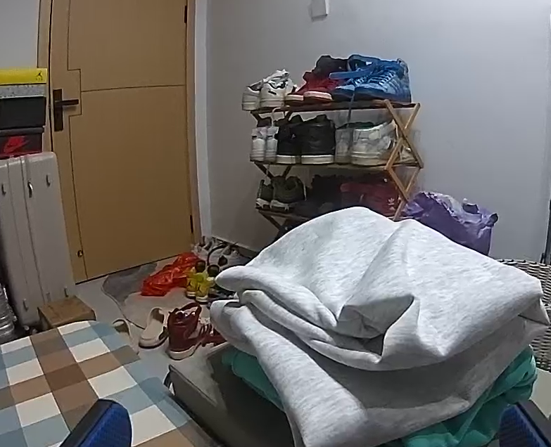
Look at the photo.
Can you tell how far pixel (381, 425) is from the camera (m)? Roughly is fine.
0.30 metres

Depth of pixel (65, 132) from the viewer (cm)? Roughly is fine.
179 centimetres

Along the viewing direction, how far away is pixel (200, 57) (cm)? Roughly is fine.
211 centimetres

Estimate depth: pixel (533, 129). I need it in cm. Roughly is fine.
114 centimetres

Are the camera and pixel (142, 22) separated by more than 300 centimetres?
no

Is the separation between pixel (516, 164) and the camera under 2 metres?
yes

